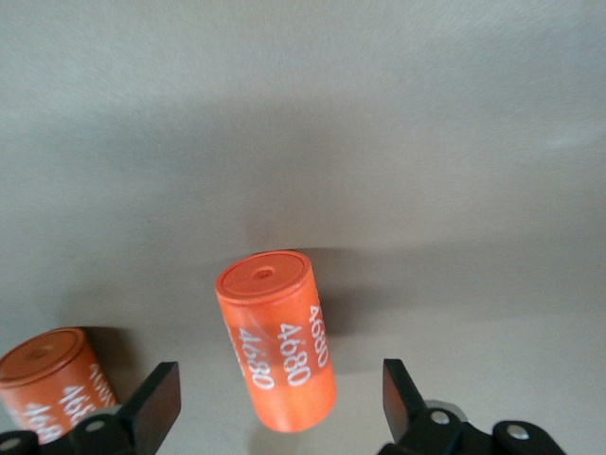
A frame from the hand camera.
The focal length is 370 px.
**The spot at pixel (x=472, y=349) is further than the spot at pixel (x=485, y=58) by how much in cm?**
5.8

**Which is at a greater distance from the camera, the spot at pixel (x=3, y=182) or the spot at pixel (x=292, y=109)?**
spot at pixel (x=3, y=182)

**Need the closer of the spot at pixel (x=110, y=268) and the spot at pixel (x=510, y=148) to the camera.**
spot at pixel (x=510, y=148)

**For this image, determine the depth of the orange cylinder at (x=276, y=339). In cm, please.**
16.5

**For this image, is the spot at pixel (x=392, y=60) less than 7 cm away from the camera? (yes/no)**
No.

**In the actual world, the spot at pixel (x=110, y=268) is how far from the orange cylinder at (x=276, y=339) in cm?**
10.9

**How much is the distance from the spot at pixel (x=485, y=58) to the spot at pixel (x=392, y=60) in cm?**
3.7

